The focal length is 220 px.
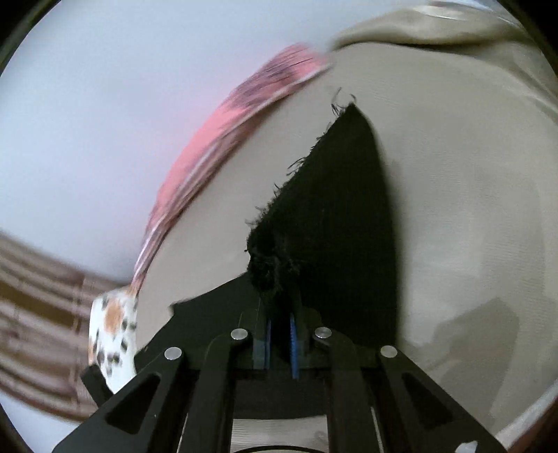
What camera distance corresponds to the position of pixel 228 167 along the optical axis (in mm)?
440

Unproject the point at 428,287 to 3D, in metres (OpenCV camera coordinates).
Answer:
(0.113, 0.039, 0.128)

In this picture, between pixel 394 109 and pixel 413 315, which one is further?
pixel 394 109

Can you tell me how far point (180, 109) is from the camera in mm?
514

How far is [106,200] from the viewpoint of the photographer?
26.48 inches

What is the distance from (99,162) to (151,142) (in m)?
0.233

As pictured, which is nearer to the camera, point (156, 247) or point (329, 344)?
point (329, 344)

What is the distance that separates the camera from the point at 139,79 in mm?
392

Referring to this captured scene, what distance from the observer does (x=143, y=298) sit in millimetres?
682

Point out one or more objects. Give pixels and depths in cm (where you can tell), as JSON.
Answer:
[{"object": "pant leg", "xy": [342, 208]}, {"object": "spotted cloth", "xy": [111, 330], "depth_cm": 67.6}, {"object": "mattress", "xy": [470, 174]}]

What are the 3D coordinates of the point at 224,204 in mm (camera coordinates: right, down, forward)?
(-100, -60, 395)

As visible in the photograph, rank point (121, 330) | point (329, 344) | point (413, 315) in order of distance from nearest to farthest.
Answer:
point (329, 344) < point (413, 315) < point (121, 330)

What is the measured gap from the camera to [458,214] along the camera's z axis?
0.404 feet

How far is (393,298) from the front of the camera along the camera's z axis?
14.3 cm

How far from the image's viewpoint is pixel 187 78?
1.458ft

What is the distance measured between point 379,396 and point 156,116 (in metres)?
0.738

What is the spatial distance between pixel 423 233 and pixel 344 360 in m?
0.132

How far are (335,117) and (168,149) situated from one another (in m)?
0.575
